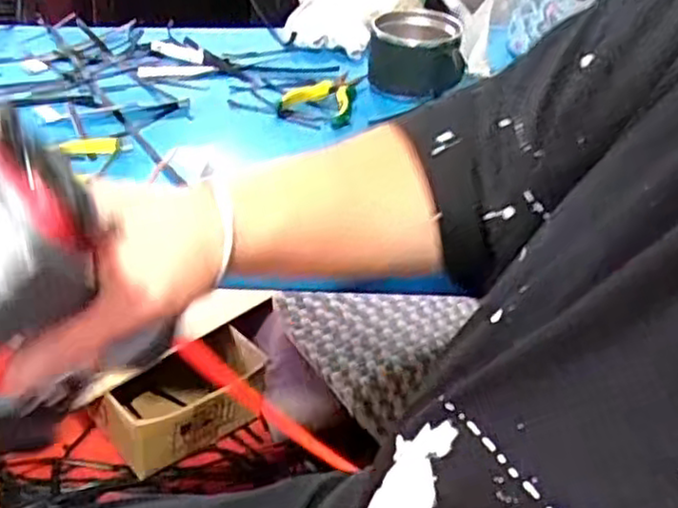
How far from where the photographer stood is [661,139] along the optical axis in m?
0.256

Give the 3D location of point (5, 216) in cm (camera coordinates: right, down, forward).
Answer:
(-9.3, -1.1, 18.6)

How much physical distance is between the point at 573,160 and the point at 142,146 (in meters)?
0.561

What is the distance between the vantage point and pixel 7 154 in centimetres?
19.3

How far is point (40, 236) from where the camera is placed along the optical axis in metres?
0.187

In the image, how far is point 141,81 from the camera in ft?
3.042

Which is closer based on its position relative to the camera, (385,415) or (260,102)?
(260,102)

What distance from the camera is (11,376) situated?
0.815ft

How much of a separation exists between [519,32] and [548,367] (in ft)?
2.879

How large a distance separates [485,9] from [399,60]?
0.151m

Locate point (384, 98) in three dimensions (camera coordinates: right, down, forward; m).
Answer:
(0.050, -0.191, 0.905)

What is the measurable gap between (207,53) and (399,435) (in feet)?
2.623

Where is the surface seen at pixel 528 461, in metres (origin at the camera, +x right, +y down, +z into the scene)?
(0.054, 0.061, 0.224)

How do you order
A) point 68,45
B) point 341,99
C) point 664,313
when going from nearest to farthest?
point 664,313, point 341,99, point 68,45

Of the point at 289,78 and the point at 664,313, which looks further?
the point at 289,78

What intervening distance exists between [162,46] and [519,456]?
2.994ft

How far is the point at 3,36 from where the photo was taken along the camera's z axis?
100.2 centimetres

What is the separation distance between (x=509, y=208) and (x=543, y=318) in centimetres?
13.3

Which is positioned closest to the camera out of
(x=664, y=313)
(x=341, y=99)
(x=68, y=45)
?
(x=664, y=313)

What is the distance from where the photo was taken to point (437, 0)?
1.908 metres

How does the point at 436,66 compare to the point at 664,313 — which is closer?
the point at 664,313

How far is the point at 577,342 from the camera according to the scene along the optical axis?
0.234 metres

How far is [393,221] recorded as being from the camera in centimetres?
38.3
